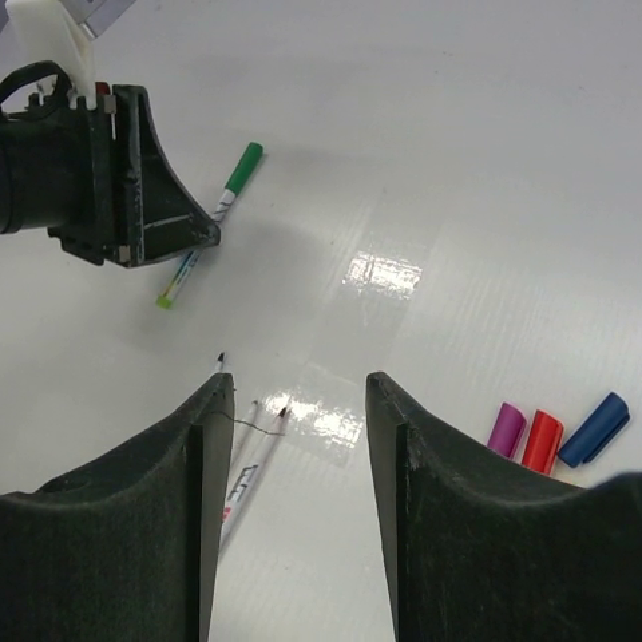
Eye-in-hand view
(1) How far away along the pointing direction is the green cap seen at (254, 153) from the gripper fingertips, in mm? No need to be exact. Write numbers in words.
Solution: two hundred sixty-eight millimetres
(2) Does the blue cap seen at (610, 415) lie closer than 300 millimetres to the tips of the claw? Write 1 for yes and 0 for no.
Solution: 1
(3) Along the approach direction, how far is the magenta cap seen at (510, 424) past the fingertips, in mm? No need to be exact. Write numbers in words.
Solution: forty-nine millimetres
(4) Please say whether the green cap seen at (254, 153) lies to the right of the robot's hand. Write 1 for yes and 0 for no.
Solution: 0
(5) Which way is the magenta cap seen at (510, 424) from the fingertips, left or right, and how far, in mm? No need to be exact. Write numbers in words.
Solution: right: one hundred eight millimetres
